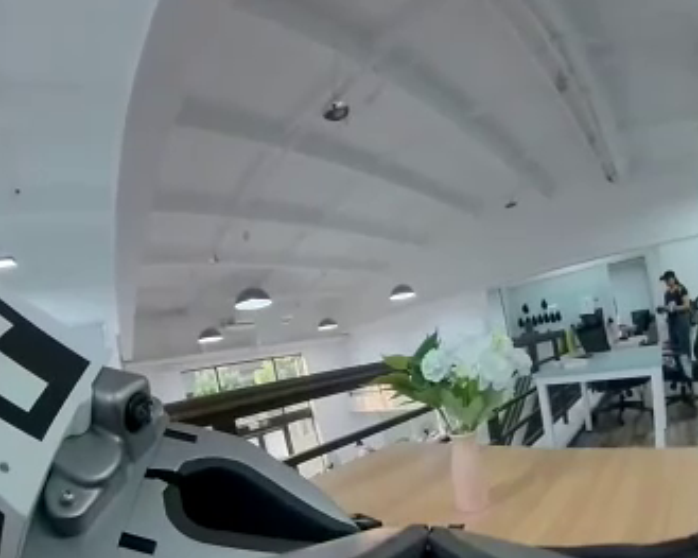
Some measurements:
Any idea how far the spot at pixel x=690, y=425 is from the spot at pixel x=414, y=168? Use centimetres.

454.2 cm

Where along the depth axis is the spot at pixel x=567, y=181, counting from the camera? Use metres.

4.784 m

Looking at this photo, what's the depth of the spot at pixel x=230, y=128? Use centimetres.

350.6 cm

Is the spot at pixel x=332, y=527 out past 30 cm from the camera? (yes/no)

No

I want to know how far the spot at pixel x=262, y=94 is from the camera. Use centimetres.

319.3 cm

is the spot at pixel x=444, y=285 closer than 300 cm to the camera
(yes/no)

No

